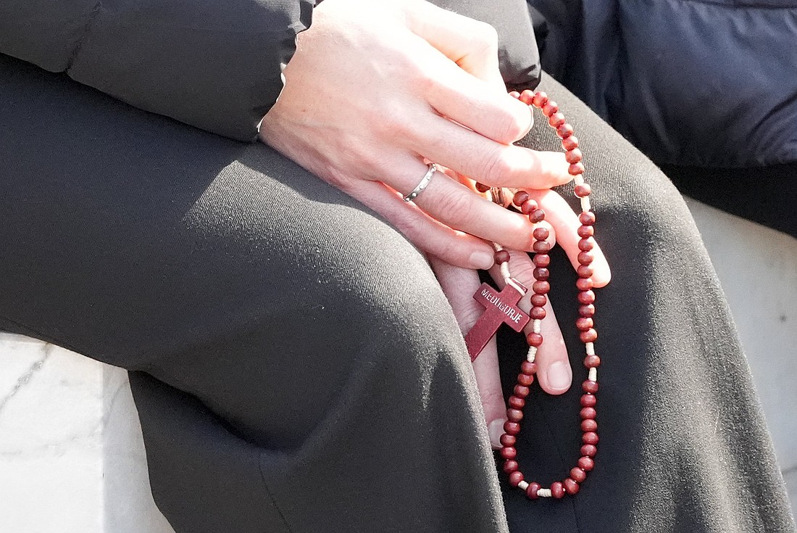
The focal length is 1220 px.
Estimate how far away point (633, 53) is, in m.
0.71
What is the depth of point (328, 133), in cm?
56.8
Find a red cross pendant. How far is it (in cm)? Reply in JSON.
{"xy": [495, 315], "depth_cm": 56.6}
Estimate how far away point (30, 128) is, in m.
0.52
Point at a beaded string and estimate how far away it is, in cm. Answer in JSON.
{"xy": [540, 313], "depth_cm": 56.7}
